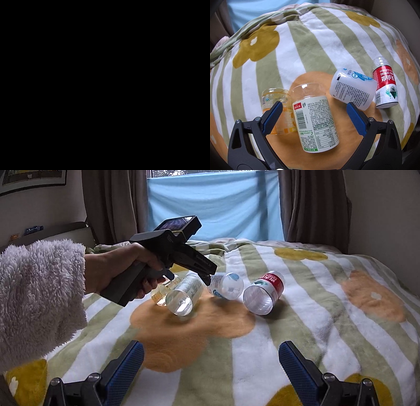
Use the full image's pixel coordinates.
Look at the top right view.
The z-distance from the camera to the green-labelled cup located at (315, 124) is 99mm.
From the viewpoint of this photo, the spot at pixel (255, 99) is 162mm away.
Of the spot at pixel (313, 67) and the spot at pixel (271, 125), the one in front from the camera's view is the spot at pixel (271, 125).
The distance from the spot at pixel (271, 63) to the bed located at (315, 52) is 129mm.
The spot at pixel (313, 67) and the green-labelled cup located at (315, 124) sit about 140mm from each other.
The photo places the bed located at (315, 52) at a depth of 220mm.
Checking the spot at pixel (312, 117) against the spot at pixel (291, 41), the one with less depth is the spot at pixel (312, 117).
